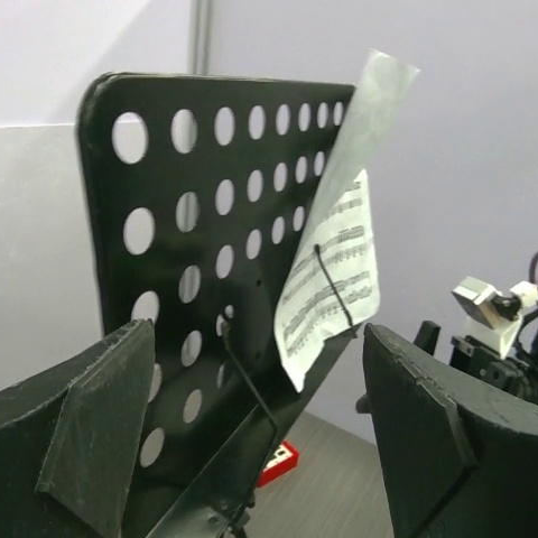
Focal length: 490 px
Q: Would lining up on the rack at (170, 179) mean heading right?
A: no
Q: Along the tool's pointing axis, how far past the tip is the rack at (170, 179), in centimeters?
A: 11.1
